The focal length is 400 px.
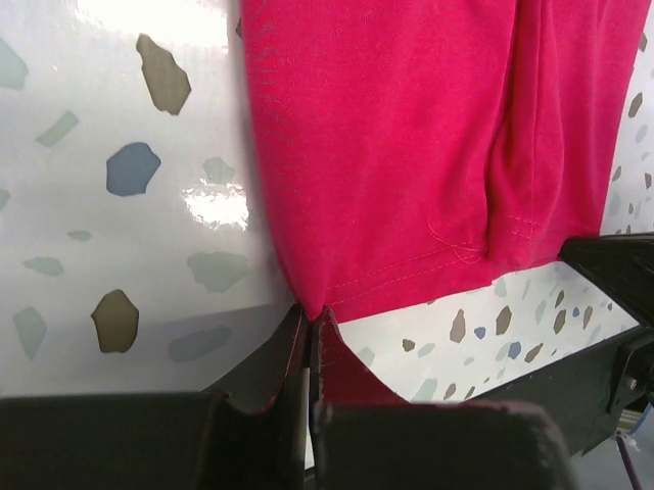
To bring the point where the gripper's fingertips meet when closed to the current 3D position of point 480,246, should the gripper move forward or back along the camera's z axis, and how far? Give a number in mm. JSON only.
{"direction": "forward", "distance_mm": 44}

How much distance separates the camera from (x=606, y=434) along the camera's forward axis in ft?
1.294

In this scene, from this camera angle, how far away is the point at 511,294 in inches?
9.05

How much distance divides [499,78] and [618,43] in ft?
0.313

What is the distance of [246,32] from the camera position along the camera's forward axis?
0.359 feet

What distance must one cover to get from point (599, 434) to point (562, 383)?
0.137m

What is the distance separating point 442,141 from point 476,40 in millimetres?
40

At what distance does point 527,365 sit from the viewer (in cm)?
26.9

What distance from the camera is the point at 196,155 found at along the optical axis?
0.114m

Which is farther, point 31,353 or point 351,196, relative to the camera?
point 351,196

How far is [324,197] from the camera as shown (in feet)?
0.443

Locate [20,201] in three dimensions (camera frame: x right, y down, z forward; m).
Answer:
(-0.076, -0.011, 0.095)

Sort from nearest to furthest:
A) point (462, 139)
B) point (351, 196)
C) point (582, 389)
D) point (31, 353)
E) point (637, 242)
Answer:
1. point (31, 353)
2. point (351, 196)
3. point (462, 139)
4. point (637, 242)
5. point (582, 389)

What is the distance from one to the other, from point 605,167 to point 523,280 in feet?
0.272

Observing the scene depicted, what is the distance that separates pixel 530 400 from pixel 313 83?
0.272 m

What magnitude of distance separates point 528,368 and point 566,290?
0.193 feet

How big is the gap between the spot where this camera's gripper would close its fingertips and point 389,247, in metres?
0.042

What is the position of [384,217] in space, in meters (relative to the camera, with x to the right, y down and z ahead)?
(0.020, -0.012, 0.155)

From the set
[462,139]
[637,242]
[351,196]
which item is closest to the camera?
[351,196]

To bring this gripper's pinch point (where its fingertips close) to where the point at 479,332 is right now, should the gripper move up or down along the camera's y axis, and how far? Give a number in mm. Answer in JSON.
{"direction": "down", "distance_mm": 23}

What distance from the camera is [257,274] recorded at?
0.447ft

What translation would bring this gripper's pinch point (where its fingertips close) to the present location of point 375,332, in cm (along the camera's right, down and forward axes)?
(2.7, 1.3, 2.9)

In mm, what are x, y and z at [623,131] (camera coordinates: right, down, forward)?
(179, -72, 243)

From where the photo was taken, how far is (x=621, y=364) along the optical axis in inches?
13.78

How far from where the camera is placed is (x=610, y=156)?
0.231 m

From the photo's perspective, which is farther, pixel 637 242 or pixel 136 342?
pixel 637 242
